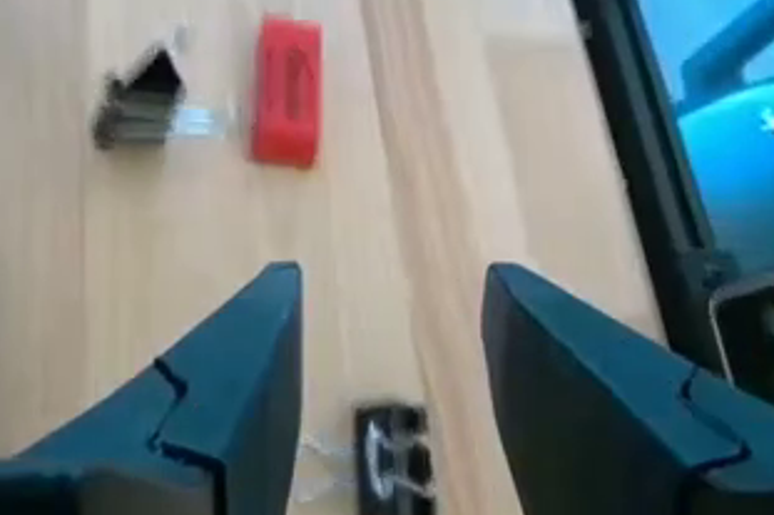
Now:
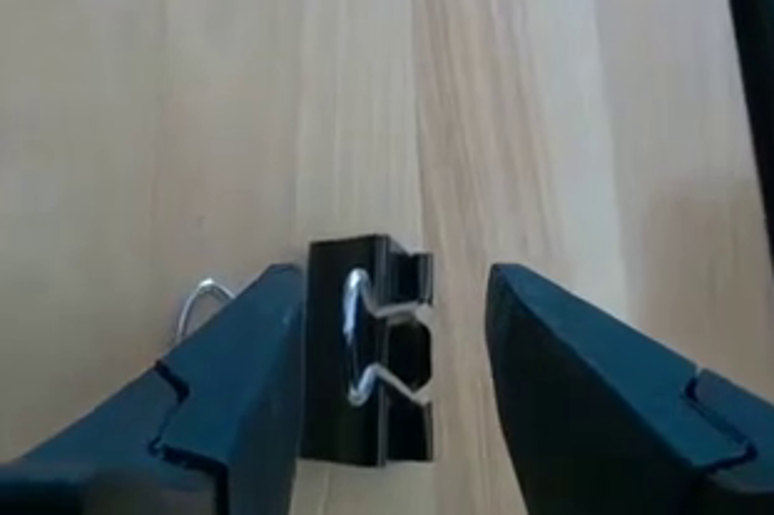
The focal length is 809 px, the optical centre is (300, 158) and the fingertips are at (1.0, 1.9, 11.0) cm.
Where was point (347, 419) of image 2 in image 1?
[381, 511]
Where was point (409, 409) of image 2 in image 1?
[421, 500]
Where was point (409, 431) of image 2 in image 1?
[422, 512]
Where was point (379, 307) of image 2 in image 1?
[395, 443]
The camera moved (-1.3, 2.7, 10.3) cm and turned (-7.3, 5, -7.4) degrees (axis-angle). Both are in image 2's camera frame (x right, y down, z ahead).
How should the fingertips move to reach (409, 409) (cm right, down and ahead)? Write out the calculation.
In image 1: (421, 500)
Lens distortion: small
Corrected for the turn = (421, 500) rotated by (7.3, -5, 7.4) degrees = (310, 390)
Parallax in x = 310 − 409 = -99 px
Pixels from centre = 310 − 300 = 10 px
Depth = (focal length × move right − pixels from centre × move ahead) ÷ parallax = (809 × (-1.3) − 10 × 10.3) ÷ (-99) = (-1051.7 − 103) ÷ (-99) = -1154.7 ÷ (-99) = 11.7 cm
Right of the camera = (x − centre x) × depth ÷ focal length = (409 − 300) × 11.7 ÷ 809 = 1.6 cm
Down from the camera = (y − centre y) × depth ÷ focal length = (409 − 158) × 11.7 ÷ 809 = 3.6 cm
From the fingertips = (right, down, depth) − fingertips = (1.6, 3.6, 11.7) − (1.0, 1.9, 11.0) = (0.6, 1.7, 0.7) cm
Would closing now pinch that exact spot? no
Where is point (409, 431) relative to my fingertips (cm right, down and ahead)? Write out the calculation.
In image 1: (422, 512)
Lens distortion: small
Corrected for the turn = (422, 512) rotated by (7.3, -5, 7.4) degrees = (309, 401)
Parallax in x = 309 − 409 = -100 px
Pixels from centre = 309 − 300 = 9 px
Depth = (focal length × move right − pixels from centre × move ahead) ÷ parallax = (809 × (-1.3) − 9 × 10.3) ÷ (-100) = (-1051.7 − 92.7) ÷ (-100) = -1144.4 ÷ (-100) = 11.4 cm
Right of the camera = (x − centre x) × depth ÷ focal length = (409 − 300) × 11.4 ÷ 809 = 1.5 cm
Down from the camera = (y − centre y) × depth ÷ focal length = (431 − 158) × 11.4 ÷ 809 = 3.8 cm
From the fingertips = (right, down, depth) − fingertips = (1.5, 3.8, 11.4) − (1.0, 1.9, 11.0) = (0.5, 1.9, 0.4) cm
Would closing now pinch that exact spot? no
